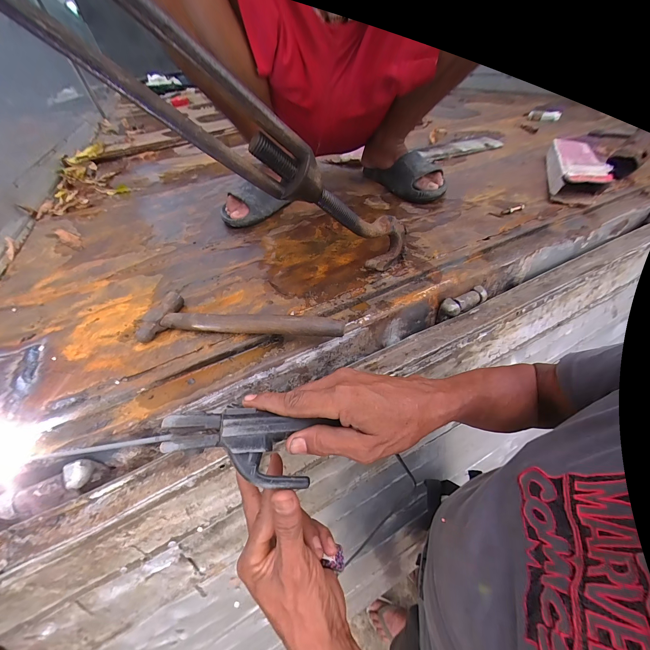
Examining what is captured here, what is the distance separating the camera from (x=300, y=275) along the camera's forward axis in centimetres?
48.0

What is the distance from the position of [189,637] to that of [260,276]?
60.0 cm

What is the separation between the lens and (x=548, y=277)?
51.7cm

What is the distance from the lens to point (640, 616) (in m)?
0.149

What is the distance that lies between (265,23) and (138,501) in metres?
0.670

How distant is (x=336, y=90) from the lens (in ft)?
2.017

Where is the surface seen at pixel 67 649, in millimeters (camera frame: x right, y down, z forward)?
(-318, 400, 338)

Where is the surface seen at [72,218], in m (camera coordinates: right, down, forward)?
(-0.705, -0.297, 0.766)

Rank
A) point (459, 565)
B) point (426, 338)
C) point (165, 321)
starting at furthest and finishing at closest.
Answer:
point (426, 338) → point (165, 321) → point (459, 565)

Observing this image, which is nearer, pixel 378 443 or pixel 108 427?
pixel 378 443

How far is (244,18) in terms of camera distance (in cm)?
39.7

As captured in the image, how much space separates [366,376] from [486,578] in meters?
0.221

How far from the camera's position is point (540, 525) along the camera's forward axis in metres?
0.228

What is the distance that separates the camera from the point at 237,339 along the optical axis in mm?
383

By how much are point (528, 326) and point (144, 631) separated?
772 millimetres

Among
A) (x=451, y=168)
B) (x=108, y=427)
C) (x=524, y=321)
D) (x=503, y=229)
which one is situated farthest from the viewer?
(x=451, y=168)

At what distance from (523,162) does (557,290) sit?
518mm

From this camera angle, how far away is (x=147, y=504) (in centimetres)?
30.0

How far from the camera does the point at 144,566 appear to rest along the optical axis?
0.336 meters

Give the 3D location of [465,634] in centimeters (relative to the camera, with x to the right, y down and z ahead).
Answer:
(13.3, 29.3, 25.9)

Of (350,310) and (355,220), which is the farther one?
(350,310)

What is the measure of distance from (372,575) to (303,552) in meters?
0.666

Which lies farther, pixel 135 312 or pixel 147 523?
pixel 135 312
